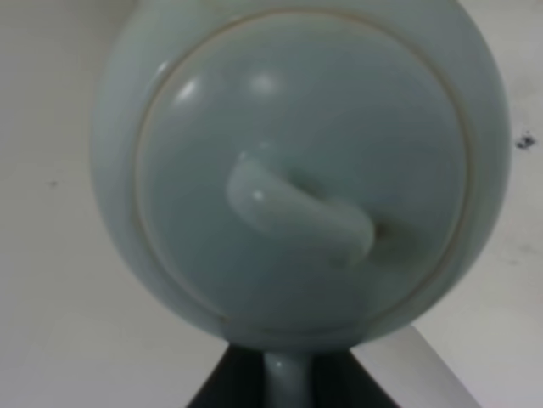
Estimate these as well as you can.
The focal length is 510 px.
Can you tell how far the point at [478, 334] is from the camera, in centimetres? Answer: From the viewpoint of this photo, the point at [478, 334] is 39.3 centimetres away.
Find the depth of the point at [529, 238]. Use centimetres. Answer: From where the picture was taken, the point at [529, 238] is about 26.9 centimetres away.
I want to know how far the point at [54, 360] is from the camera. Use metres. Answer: Looking through the camera, the point at [54, 360] is about 0.365 metres away.
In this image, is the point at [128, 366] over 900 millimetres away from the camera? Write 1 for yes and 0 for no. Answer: 0
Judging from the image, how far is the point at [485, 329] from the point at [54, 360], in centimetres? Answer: A string stretched from the point at [485, 329] to the point at [54, 360] would measure 31.0 centimetres.
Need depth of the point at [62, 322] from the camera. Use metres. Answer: Seen from the camera, the point at [62, 322] lies at a depth of 0.364 metres.
